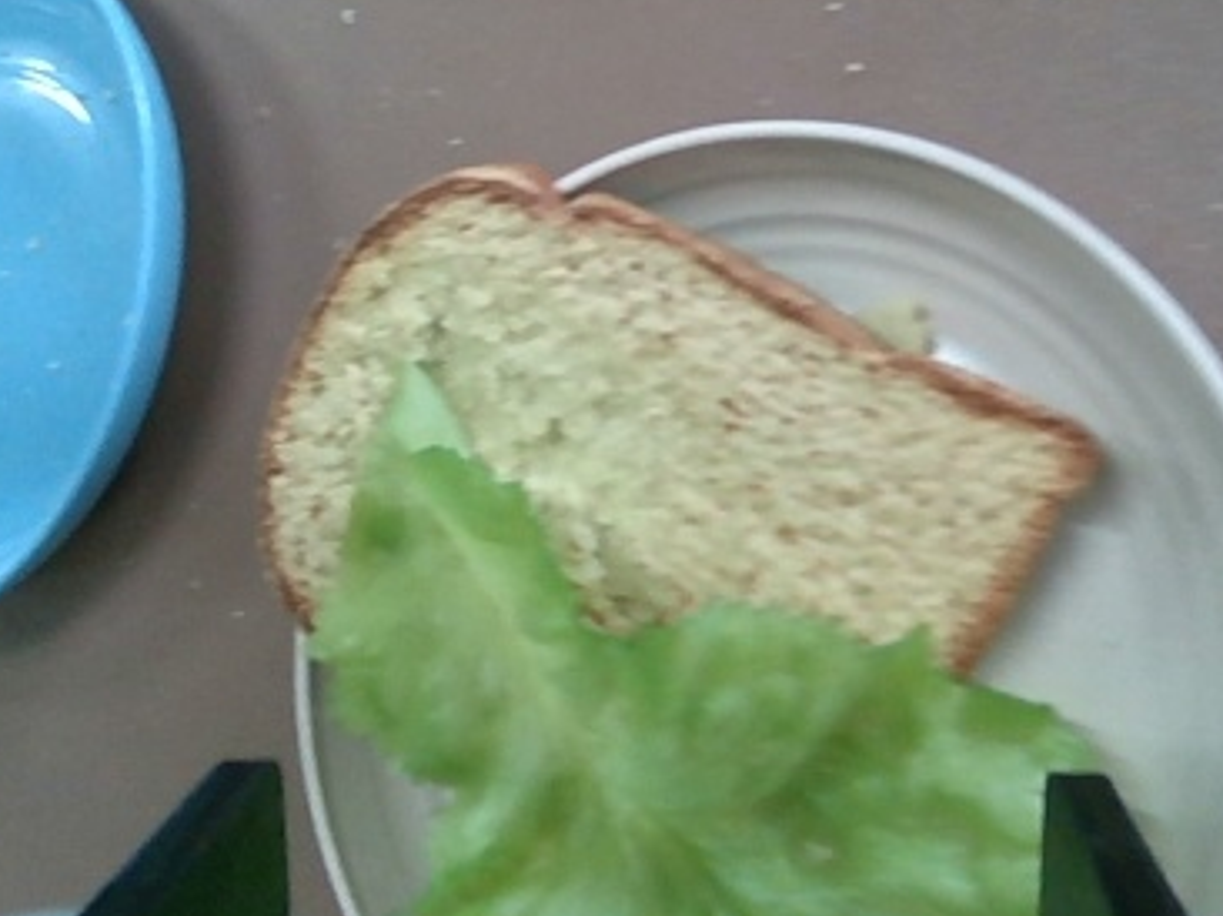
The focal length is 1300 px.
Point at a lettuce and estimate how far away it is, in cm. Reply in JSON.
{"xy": [740, 834], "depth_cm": 19.2}
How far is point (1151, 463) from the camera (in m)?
0.221
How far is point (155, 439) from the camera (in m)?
0.332
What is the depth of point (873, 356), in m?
0.227
